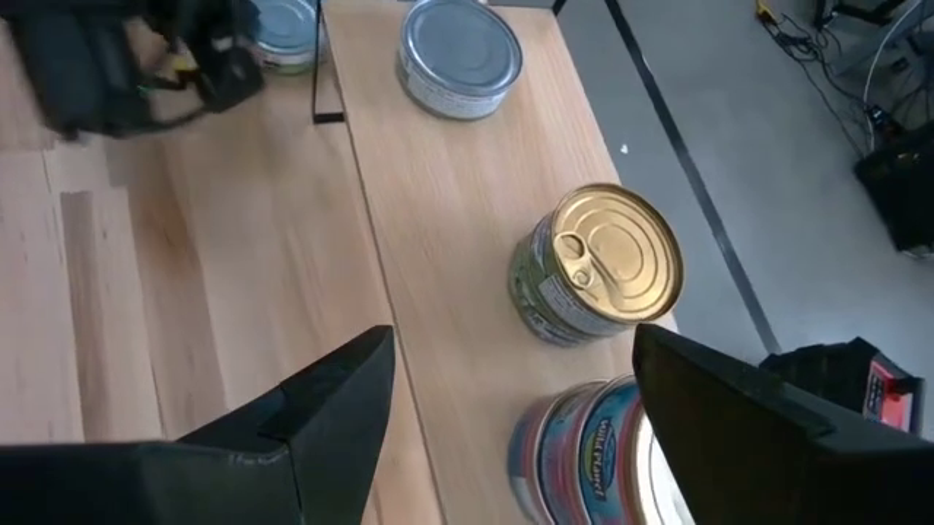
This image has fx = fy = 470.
To keep clear of the gold lid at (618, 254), should the operator jog the gripper to the left or right, as seen in the camera image?
A. right B. left
Answer: B
To slip past the gold lid without contact, should the gripper travel along the left or right part of the frame?
A. right B. left
Answer: B
